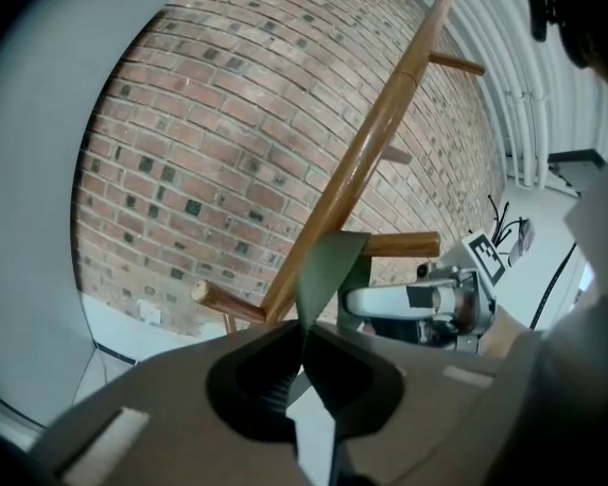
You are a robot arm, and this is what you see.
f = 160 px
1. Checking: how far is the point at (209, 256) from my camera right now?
Maybe 0.453 m.
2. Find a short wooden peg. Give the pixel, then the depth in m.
(402, 244), 0.100 m
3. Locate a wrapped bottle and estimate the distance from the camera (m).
The camera can't see the wrapped bottle from here.
